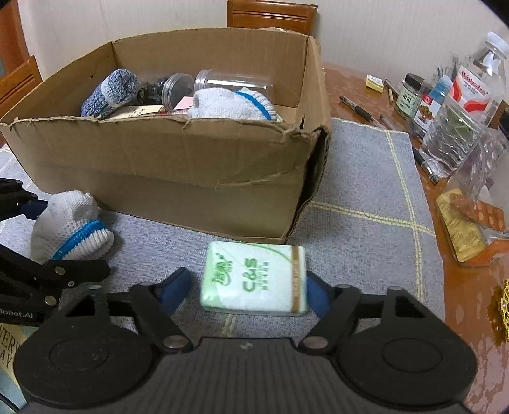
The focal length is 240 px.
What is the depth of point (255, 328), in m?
0.140
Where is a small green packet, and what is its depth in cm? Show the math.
Pixel: (246, 278)
Edge pixels: (252, 313), (256, 243)
Size in the image = sqrt((256 - 252)^2 + (313 - 243)^2) = 70 px
Physical size: about 4.4 cm
Depth = focal length * physical size / size in the image = 240 * 4.4 / 70 = 15.1 cm
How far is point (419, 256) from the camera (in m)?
0.167
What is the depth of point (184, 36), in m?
0.227
